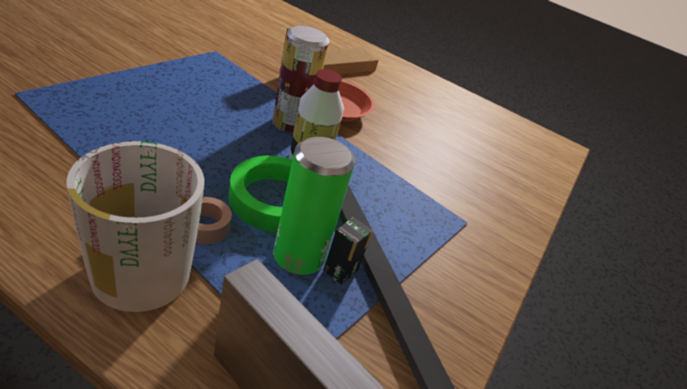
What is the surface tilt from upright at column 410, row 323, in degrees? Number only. 90
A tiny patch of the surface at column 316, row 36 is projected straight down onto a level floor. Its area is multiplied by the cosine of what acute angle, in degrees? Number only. 0
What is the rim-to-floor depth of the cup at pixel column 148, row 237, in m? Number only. 0.107
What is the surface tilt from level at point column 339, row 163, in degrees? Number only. 1
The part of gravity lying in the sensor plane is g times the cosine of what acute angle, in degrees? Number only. 38
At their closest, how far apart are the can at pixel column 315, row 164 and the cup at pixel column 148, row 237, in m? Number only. 0.074
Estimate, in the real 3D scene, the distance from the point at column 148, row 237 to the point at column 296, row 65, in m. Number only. 0.326
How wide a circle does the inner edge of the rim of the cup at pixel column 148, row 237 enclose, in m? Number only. 0.087
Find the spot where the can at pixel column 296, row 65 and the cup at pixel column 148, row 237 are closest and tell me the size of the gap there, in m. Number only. 0.242
